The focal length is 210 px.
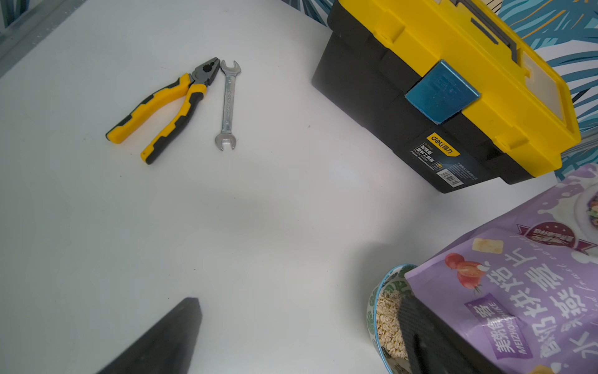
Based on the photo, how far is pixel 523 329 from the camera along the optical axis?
17.3 cm

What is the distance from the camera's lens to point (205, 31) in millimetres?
337

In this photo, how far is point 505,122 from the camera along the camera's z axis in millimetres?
260

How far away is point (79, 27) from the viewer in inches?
10.52

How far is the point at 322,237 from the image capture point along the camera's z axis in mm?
290

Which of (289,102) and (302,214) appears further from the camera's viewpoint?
(289,102)

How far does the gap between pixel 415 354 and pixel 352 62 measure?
0.326m

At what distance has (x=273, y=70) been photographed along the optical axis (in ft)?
1.185

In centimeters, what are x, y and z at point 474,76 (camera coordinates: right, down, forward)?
(21.2, -12.4, 25.2)

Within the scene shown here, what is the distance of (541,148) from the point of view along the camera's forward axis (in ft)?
0.875

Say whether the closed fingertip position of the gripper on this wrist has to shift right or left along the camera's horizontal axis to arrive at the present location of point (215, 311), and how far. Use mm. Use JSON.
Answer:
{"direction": "left", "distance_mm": 87}

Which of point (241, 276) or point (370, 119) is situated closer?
point (241, 276)

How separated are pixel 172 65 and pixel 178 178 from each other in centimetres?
16.1

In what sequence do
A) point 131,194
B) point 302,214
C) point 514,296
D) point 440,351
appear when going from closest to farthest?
1. point 440,351
2. point 514,296
3. point 131,194
4. point 302,214

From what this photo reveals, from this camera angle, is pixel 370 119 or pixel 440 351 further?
pixel 370 119

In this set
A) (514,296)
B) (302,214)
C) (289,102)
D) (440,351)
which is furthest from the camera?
(289,102)

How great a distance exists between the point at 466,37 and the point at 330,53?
0.540 feet

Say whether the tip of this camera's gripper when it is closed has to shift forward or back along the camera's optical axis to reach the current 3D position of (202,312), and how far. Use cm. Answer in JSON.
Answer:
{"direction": "forward", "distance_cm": 12.0}

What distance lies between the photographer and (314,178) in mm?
317

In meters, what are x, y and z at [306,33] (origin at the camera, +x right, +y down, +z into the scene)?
(0.015, -0.292, 0.428)

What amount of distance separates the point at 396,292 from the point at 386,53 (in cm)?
29.0

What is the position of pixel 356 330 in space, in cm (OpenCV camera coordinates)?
(7.3, 17.1, 26.4)

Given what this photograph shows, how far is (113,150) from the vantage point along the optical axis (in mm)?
234

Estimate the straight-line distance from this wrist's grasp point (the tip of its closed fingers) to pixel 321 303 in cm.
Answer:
18.8

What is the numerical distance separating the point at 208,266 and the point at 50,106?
23.7cm

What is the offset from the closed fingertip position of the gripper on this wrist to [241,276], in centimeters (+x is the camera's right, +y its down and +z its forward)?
(-6.6, 4.6, 14.3)

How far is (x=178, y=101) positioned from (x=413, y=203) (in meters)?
0.399
